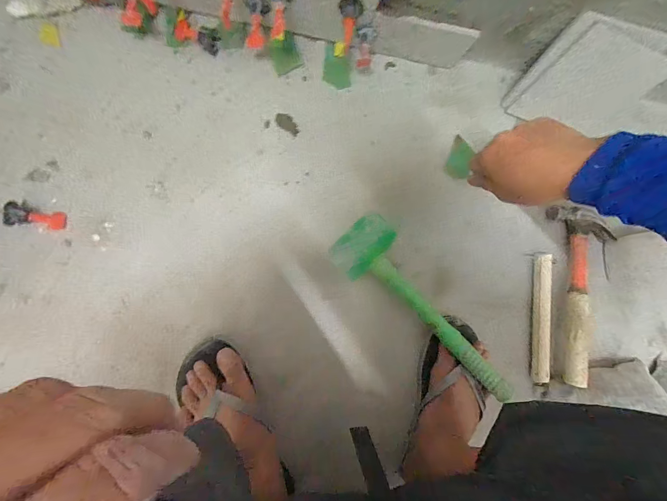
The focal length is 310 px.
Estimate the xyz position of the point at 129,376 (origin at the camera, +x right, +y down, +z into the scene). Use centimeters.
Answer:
(-28.1, 17.3, 42.2)

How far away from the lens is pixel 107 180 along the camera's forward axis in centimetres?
42.4

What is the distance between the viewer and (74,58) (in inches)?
16.19

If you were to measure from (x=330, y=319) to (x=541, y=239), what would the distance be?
1.287 feet

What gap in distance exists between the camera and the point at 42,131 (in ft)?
1.34

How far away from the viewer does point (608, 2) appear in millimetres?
364

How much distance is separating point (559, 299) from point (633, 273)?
0.15m

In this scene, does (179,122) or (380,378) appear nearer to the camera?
(179,122)

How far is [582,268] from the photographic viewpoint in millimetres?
529

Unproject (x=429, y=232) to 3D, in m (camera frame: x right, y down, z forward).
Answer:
(0.159, -0.030, 0.509)

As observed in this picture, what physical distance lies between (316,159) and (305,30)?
0.19m

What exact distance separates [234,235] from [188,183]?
0.10 m

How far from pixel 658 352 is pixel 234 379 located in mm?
771

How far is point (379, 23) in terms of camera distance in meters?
0.43

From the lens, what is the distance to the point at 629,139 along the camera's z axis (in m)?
0.24

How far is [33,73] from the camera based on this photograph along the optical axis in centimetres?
40.7

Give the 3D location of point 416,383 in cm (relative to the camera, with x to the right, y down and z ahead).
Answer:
(13.3, 21.3, 49.4)

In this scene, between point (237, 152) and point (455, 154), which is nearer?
point (237, 152)

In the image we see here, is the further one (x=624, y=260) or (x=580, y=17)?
(x=624, y=260)

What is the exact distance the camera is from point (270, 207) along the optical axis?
0.47 m

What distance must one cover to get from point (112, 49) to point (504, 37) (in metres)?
0.55
